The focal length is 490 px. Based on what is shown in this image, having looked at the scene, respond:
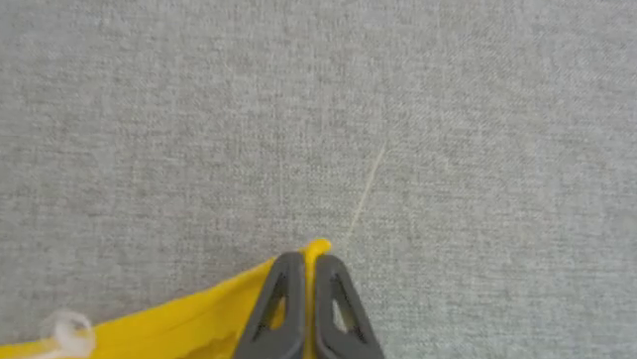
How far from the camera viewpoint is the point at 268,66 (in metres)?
0.130

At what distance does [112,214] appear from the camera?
110mm

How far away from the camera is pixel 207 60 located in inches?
5.01

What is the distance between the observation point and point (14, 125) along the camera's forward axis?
0.113 metres

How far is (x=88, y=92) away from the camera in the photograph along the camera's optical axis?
0.119m

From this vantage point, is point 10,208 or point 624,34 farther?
point 624,34

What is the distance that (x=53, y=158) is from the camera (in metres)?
0.112

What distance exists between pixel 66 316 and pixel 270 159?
5.9cm

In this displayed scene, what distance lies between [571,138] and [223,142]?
0.093m

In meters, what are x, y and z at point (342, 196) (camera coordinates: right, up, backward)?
(0.006, -0.005, -0.121)

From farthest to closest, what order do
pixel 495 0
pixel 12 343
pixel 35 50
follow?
pixel 495 0, pixel 35 50, pixel 12 343

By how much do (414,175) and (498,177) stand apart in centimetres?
2.3

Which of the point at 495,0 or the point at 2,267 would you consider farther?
the point at 495,0

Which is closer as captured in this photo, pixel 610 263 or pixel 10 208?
pixel 10 208

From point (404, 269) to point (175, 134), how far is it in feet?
0.211

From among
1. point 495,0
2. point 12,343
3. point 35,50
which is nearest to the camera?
point 12,343

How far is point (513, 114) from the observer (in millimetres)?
137

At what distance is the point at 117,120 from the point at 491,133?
9.6 cm

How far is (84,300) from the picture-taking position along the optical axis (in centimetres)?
10.3

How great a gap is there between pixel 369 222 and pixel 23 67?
9.3 centimetres

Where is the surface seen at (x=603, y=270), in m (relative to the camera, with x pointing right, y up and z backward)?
(0.073, -0.023, -0.127)

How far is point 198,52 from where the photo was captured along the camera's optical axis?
0.128 metres

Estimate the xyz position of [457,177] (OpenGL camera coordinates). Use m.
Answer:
(0.035, 0.000, -0.128)
